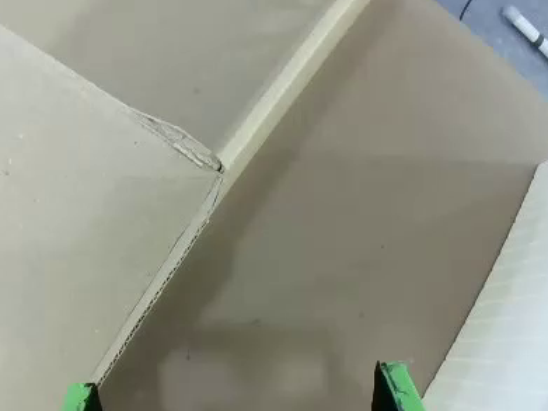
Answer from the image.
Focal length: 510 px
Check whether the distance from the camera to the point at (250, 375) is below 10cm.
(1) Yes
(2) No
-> (2)
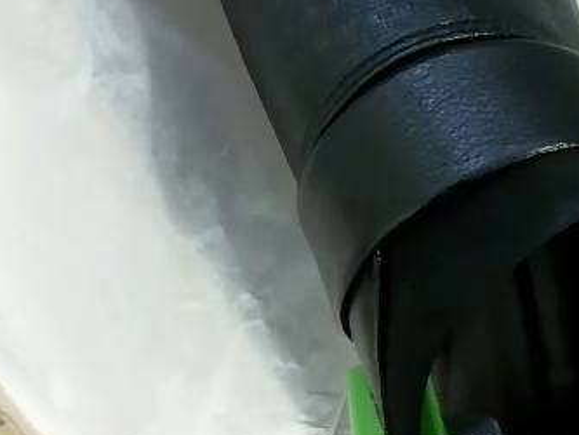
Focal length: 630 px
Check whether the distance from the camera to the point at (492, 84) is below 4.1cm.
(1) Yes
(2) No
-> (2)
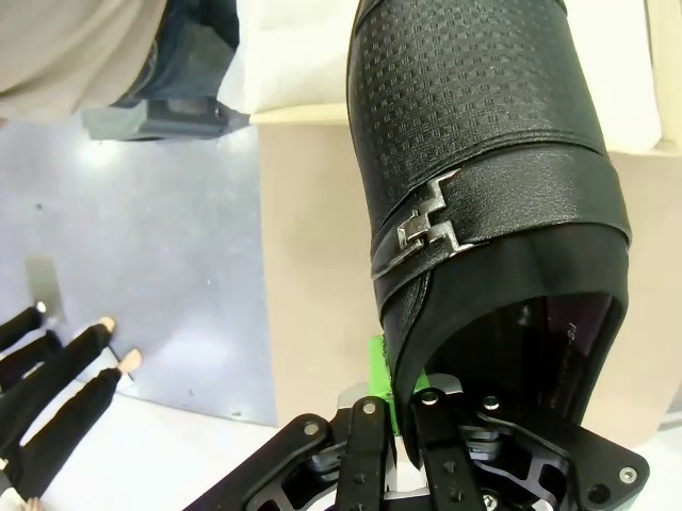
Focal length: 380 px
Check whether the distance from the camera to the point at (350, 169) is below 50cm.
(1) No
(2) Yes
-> (2)
